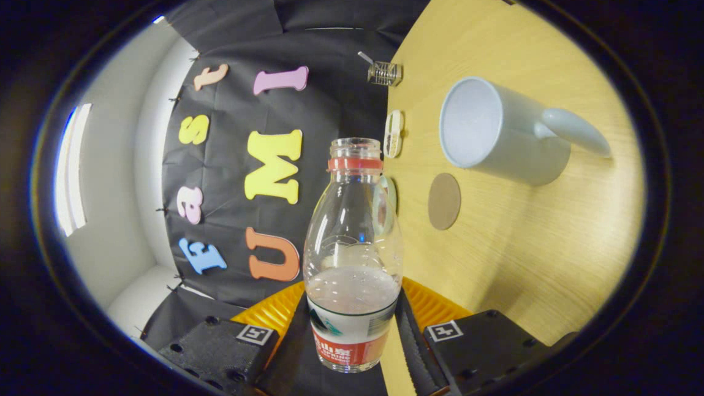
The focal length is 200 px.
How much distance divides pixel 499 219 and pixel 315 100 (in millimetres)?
860

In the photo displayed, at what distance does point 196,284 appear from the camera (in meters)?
0.803

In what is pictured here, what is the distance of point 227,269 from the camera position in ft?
2.728

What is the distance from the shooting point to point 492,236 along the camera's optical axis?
175 millimetres

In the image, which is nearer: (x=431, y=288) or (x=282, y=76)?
(x=431, y=288)

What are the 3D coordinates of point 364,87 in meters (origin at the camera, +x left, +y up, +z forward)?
(-0.061, 0.586, 0.775)

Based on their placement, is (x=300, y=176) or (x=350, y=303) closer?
(x=350, y=303)

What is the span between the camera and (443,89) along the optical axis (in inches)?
11.11

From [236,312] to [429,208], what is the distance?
3.873ft

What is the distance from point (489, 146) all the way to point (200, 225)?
3.832 ft

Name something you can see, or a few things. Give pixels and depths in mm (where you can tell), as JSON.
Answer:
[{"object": "wooden desk", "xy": [521, 248]}, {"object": "white cup", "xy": [503, 132], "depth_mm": 82}, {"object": "round brown coaster", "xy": [445, 200], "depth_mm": 301}]

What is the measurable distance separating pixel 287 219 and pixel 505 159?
0.841m

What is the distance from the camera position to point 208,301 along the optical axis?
2.564ft

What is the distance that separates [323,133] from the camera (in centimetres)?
79.7

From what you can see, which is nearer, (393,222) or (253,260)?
(393,222)

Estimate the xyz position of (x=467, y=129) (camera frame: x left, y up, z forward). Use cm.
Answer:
(-8.6, 5.8, 11.9)

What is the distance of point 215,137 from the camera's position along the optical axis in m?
0.772

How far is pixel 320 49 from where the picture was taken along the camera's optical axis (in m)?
0.714
